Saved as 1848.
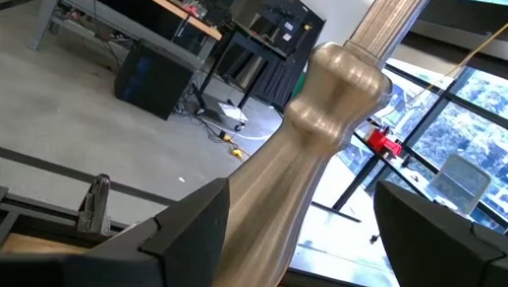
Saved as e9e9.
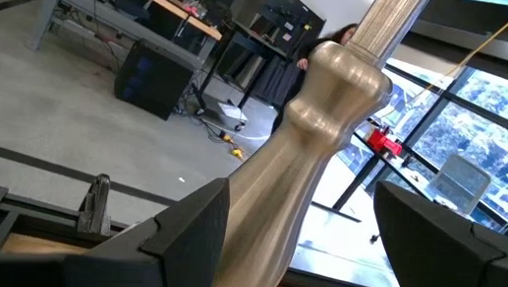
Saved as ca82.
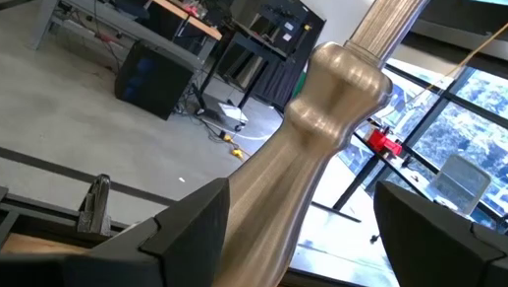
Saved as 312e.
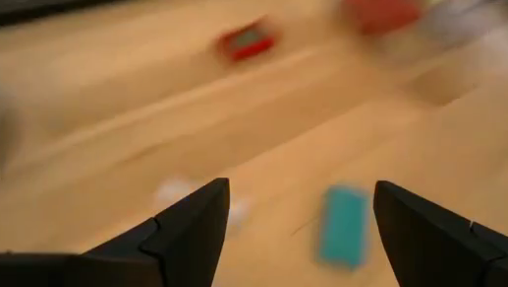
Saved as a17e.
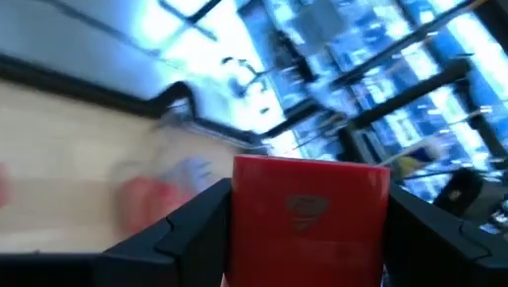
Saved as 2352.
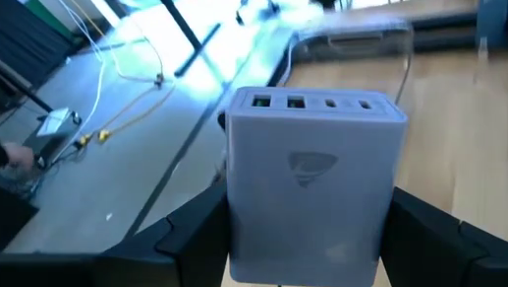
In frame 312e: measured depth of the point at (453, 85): 1.3 feet
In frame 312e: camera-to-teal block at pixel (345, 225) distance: 0.9 feet
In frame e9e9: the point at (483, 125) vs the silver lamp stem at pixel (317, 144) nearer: The silver lamp stem at pixel (317, 144)
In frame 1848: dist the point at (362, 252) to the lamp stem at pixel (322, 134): 9.4 feet
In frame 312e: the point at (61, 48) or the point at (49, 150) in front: The point at (49, 150)
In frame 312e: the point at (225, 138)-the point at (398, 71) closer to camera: The point at (225, 138)
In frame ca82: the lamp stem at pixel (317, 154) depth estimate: 0.5 feet
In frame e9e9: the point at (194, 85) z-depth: 10.5 feet
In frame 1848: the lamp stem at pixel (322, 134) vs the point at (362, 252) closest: The lamp stem at pixel (322, 134)
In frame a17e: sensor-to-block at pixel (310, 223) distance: 0.3 feet
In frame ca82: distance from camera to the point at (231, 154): 9.4 feet
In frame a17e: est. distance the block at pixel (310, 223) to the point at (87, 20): 6.7 feet
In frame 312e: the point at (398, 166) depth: 1.0 feet
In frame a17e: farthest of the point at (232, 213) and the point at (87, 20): The point at (87, 20)
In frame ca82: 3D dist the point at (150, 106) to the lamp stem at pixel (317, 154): 8.7 feet
